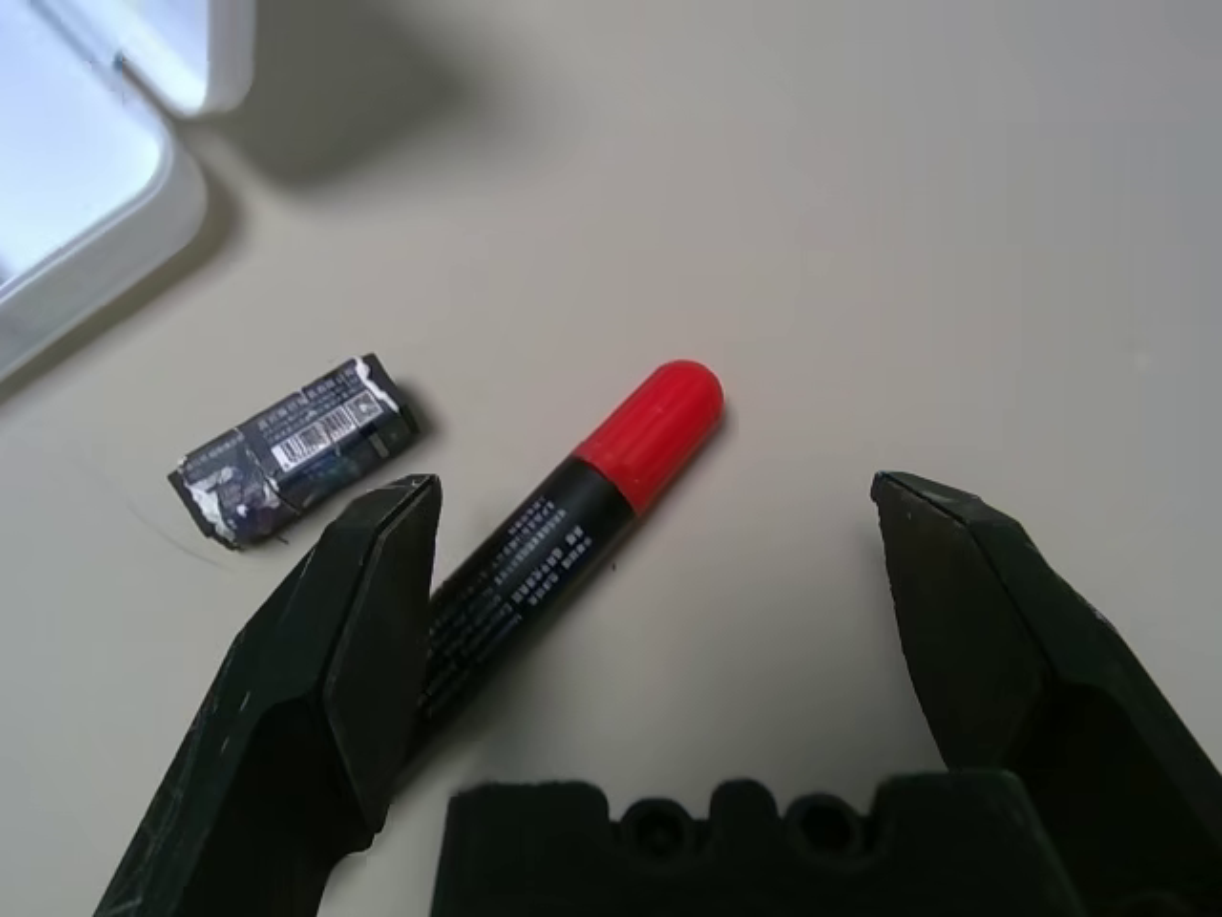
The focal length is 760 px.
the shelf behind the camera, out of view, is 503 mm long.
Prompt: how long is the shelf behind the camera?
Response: the shelf is 503 mm long.

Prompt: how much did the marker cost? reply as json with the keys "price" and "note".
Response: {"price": null, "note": "can't tell the price from the photo"}

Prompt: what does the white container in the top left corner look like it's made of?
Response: smooth hard plastic

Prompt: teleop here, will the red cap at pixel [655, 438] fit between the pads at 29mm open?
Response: Yep

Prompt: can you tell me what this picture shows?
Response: a black marker with a red end, a small dark block with a worn printed wrapper and part of a white container sit on a pale surface, with black gripper fingers in the foreground.

